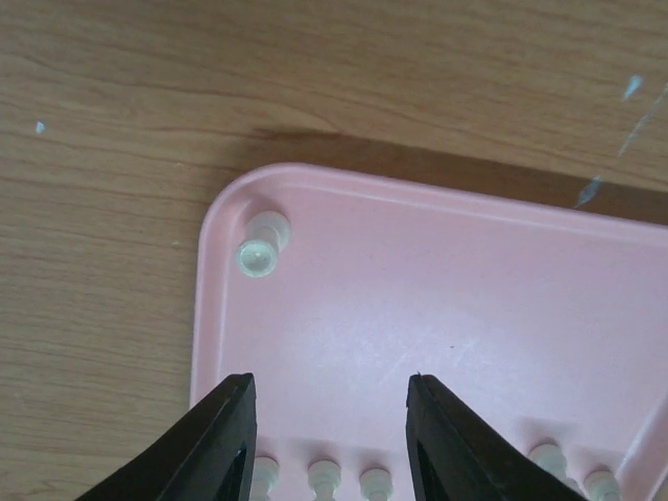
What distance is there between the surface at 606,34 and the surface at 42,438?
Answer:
29.1 cm
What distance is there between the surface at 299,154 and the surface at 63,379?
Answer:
14.8 cm
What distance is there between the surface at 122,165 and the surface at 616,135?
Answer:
18.3 cm
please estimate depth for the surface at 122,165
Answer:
15.1 cm
